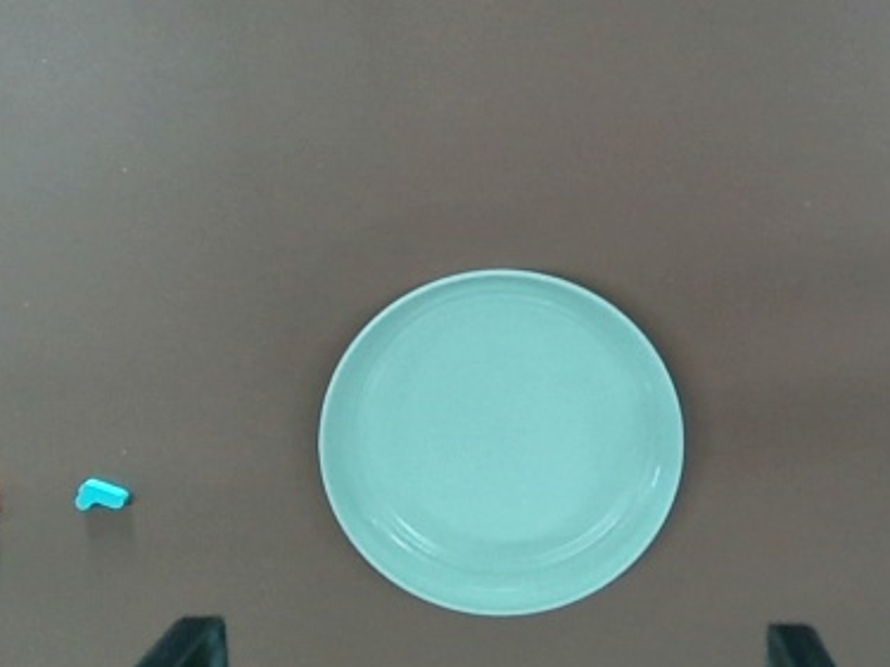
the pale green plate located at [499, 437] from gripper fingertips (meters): 0.360
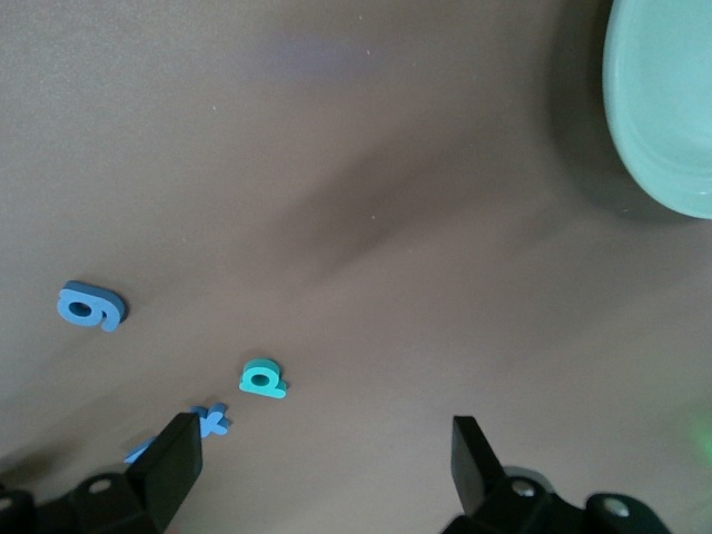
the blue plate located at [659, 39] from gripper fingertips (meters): 0.232
